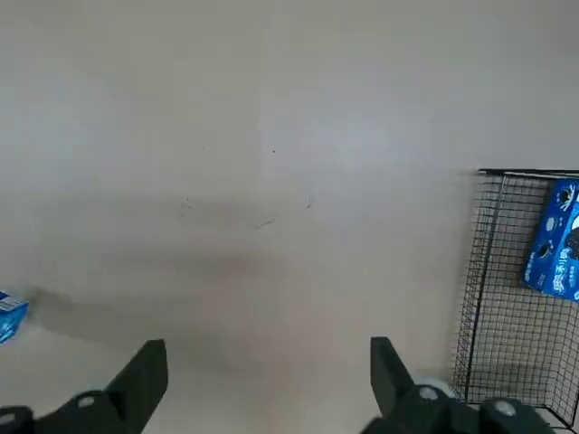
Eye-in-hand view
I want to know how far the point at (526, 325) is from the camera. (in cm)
58.1 cm.
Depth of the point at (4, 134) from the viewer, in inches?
21.0 in.
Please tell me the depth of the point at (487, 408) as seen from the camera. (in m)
0.091 m.
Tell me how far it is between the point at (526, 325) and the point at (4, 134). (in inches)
35.1 in.
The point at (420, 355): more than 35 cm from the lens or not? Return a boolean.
True
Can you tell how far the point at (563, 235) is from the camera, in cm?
50.0 cm.
